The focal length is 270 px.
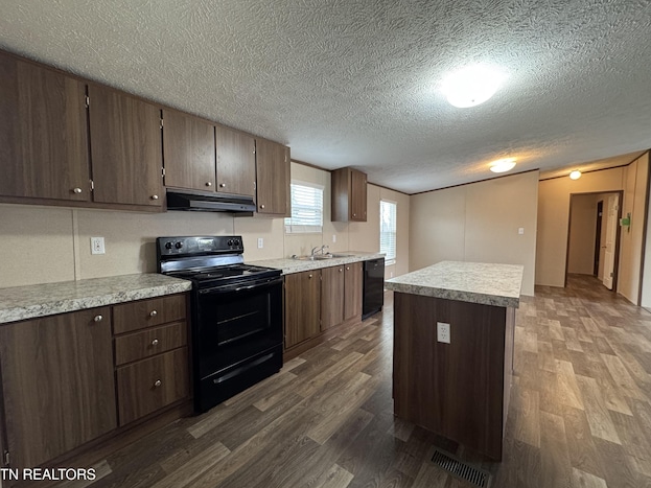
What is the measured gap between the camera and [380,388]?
2.20 m

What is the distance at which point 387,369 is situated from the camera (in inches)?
98.3

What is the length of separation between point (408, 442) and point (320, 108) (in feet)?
8.04

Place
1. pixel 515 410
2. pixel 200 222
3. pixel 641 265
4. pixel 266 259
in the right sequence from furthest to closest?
pixel 641 265 → pixel 266 259 → pixel 200 222 → pixel 515 410

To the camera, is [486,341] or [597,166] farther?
[597,166]

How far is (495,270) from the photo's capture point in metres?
2.24

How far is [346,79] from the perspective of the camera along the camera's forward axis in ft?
5.84

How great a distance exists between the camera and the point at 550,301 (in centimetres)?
486

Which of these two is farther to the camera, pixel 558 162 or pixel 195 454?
pixel 558 162

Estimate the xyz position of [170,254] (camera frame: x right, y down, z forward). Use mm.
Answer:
(-1270, 87, 2166)

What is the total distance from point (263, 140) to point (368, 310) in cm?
266

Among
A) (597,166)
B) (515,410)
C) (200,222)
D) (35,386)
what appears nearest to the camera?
(35,386)

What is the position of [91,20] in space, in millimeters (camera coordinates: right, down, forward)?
(-1056, -1006, 1200)

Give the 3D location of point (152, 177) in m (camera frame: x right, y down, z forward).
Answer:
(-1.25, -0.48, 1.91)

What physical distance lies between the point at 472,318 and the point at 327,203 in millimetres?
2888

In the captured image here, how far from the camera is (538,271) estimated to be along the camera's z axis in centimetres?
625

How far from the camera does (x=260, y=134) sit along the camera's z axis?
260cm

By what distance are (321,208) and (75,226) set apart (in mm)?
2736

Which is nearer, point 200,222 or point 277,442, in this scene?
point 277,442

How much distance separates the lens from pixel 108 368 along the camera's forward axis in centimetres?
149

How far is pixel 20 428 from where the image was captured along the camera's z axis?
4.05 feet

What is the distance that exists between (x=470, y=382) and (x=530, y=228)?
514 centimetres

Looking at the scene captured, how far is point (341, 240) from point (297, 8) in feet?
11.1
